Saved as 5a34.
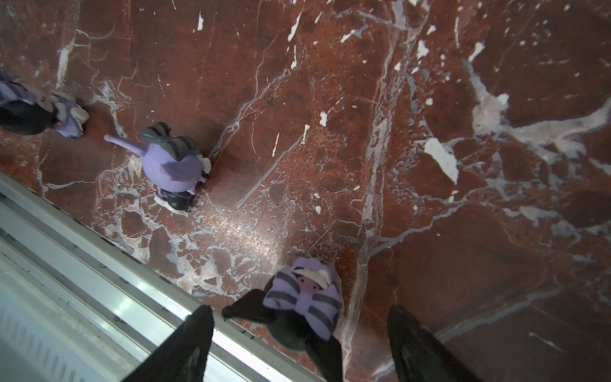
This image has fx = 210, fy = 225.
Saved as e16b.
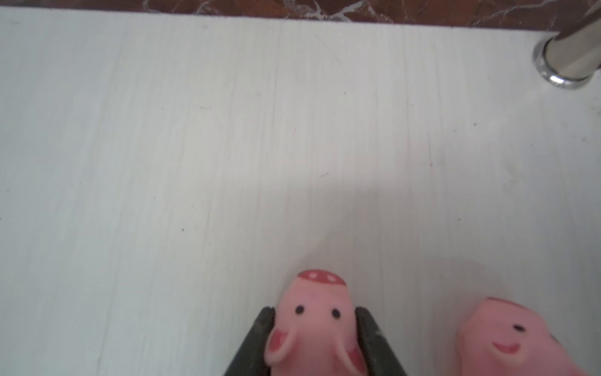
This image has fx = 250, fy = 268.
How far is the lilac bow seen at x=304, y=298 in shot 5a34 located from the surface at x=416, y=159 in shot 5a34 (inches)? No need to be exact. around 4 inches
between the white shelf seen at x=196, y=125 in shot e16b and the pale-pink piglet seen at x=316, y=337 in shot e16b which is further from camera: the white shelf
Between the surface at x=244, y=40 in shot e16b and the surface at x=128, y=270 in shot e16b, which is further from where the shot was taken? the surface at x=244, y=40 in shot e16b
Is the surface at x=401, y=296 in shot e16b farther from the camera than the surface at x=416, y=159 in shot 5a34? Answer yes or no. no
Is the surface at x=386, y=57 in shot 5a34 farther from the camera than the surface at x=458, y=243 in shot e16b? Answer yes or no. yes
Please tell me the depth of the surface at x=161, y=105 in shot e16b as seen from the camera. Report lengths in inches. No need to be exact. around 5 inches
